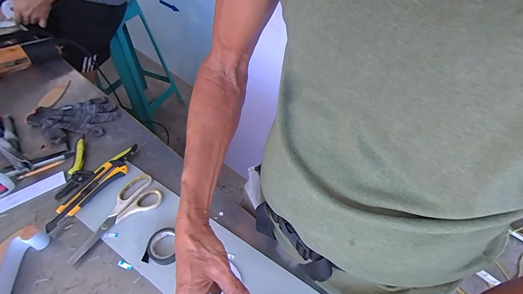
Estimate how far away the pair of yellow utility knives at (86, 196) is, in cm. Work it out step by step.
Endpoints: (45, 228), (125, 163)
True size ≈ 20.4 cm
Size in pixels = √((125 − 45)² + (228 − 163)²) = 103 px
Focal length ≈ 260 px
Distance = focal length × true size ÷ size in pixels = 260 × 20.4 ÷ 103 = 51.5 cm
